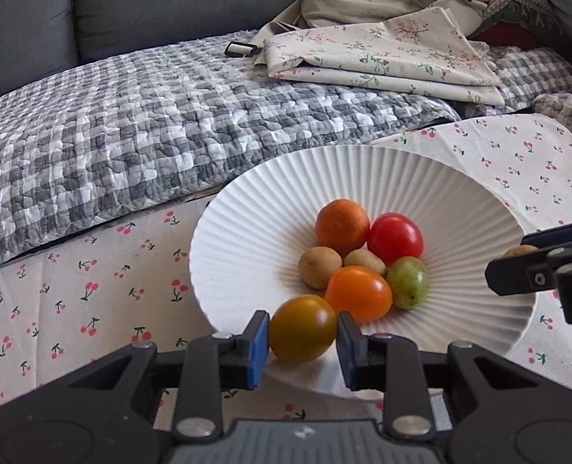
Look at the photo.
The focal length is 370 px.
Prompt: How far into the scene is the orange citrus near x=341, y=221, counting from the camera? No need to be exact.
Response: Its depth is about 23 centimeters.

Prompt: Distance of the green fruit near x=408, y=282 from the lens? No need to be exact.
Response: 20 centimeters.

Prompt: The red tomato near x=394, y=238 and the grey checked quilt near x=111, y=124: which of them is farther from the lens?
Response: I'd go with the grey checked quilt.

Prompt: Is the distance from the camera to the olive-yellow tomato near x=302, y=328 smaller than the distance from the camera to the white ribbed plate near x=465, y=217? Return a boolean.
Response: True

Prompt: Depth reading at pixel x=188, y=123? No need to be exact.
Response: Roughly 34 centimeters.

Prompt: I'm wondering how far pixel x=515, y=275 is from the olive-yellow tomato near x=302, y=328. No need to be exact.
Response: Somewhere around 10 centimeters.

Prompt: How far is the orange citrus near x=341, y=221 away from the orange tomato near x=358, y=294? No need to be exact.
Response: Estimated: 6 centimeters.

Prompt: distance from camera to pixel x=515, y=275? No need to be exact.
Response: It's roughly 14 centimeters from the lens.

